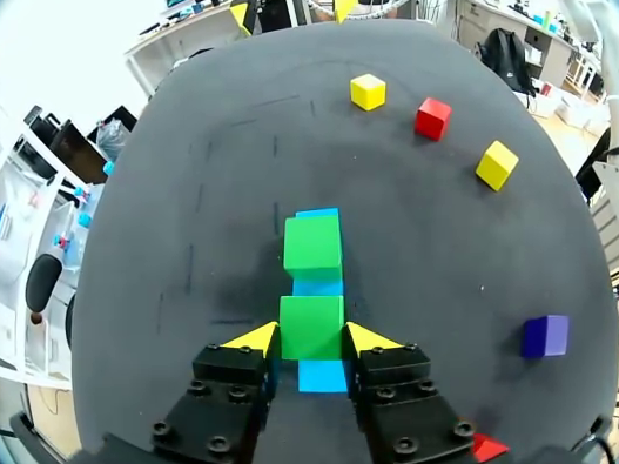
[request] Do you have the blue cube in sight? Yes or no?
[reply] Yes.
